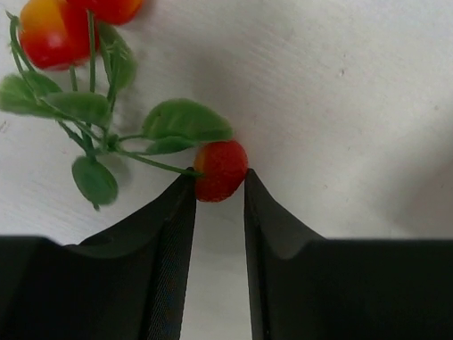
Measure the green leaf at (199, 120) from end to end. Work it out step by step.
Real size ≈ 3.0 cm
Opposite edges: (146, 118), (228, 122)
Size in the image = √((228 - 146)² + (122 - 118)²) = 82 px
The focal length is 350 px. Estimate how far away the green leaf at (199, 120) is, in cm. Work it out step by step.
Depth = focal length · real size / size in the image = 350 · 3.0 / 82 = 12.8 cm
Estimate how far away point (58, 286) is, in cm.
3.9
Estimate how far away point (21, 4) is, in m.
0.116
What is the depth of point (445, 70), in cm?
12.1
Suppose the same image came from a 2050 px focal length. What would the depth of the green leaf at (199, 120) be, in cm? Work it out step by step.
Depth = focal length · real size / size in the image = 2050 · 3.0 / 82 = 75.0 cm
